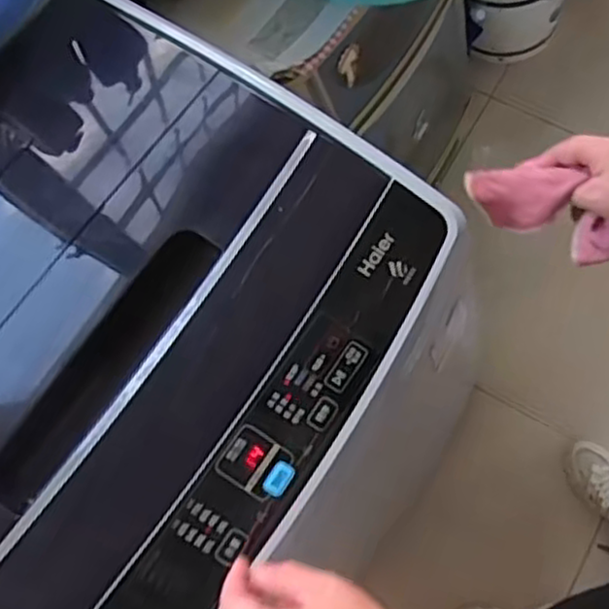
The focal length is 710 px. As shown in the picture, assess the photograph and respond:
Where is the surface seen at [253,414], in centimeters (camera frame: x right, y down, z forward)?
(-3.5, 8.2, 57.7)

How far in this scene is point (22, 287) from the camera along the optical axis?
1.275m

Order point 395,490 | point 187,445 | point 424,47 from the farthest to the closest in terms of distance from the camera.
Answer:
point 395,490
point 424,47
point 187,445

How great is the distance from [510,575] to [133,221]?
1026mm

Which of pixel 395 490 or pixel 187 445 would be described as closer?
pixel 187 445

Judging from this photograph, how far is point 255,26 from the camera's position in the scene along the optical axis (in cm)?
83.4

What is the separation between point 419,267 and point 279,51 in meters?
0.357

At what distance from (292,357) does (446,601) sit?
1.096 meters

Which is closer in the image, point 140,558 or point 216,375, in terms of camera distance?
point 140,558

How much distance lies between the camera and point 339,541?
1472mm

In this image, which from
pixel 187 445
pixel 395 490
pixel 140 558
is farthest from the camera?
pixel 395 490

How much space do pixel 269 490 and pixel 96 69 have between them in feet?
2.391

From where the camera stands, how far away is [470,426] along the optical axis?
60.30 inches

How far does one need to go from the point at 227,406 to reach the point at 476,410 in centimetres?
97.1

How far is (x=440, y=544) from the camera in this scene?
4.941 ft

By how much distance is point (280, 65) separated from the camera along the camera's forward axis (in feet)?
2.626

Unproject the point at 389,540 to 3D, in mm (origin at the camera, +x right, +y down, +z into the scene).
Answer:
(183, 470, 1491)

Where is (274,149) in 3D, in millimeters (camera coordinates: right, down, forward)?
(-23, -134, 613)

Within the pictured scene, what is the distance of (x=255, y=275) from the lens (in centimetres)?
66.4

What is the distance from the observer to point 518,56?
1.343 metres

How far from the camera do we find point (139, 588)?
0.565 meters

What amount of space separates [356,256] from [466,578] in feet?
3.675

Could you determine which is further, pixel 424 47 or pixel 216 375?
pixel 424 47
